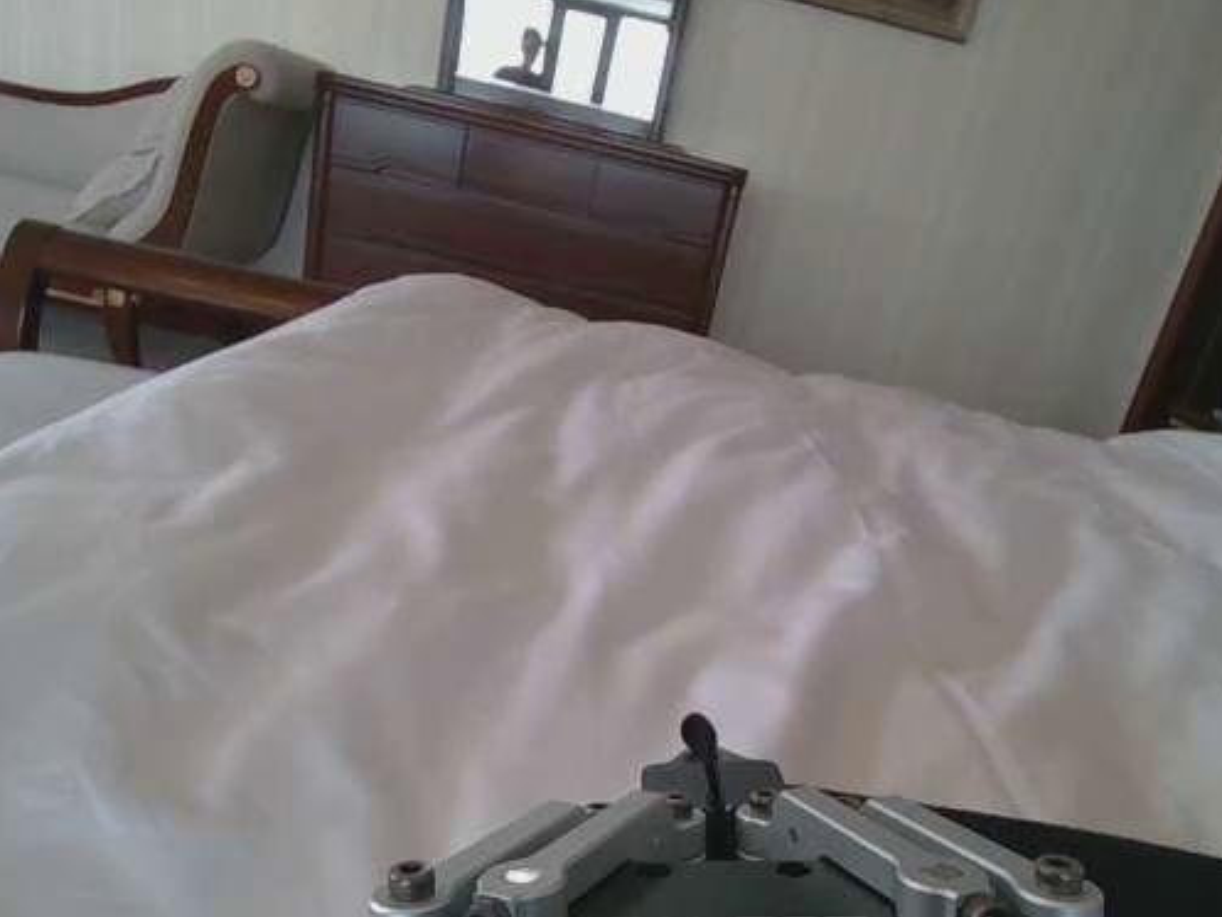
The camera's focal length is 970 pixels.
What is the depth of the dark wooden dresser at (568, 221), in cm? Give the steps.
Real size ≈ 113.5 cm
Opposite edges: (314, 177), (728, 249)
Size in pixels = sqrt((728 - 314)^2 + (249 - 177)^2) = 420 px
Distance from the camera = focal length * real size / size in pixels = 970 * 113.5 / 420 = 262.1 cm
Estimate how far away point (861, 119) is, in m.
3.018
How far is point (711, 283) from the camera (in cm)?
272.9
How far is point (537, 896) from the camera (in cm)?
13.3
